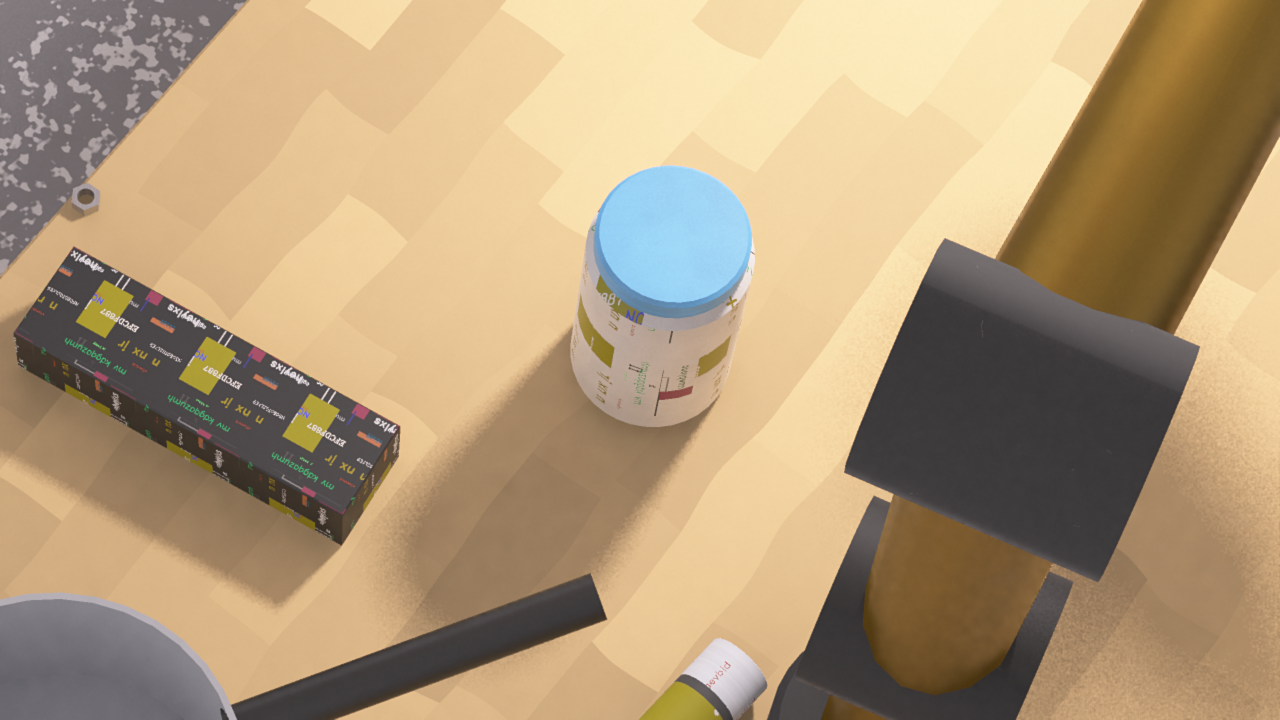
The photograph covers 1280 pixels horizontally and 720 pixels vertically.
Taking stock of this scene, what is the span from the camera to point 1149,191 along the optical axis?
1.395 metres

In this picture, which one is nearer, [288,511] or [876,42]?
[288,511]

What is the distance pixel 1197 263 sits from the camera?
4.604ft

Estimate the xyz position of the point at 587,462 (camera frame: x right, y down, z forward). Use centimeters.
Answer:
(-2.5, 4.9, 196.7)

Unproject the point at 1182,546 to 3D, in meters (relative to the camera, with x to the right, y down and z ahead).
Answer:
(0.258, 0.089, 1.972)

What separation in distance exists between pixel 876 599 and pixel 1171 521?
0.361 m

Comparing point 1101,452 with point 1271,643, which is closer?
point 1101,452

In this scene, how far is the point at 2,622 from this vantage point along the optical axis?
183.3 centimetres

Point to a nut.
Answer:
(86, 191)

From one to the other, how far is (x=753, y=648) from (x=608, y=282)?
19.6cm

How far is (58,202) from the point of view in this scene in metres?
2.766

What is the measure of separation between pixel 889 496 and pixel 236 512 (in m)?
0.309

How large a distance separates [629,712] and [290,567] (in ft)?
0.564

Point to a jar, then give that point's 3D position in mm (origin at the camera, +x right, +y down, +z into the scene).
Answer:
(661,296), at (10, -28, 1852)

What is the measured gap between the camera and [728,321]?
188.6cm

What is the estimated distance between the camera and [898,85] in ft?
6.759

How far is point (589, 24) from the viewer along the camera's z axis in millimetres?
2061

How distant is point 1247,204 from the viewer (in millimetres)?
2048

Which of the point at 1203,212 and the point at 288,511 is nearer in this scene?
the point at 1203,212
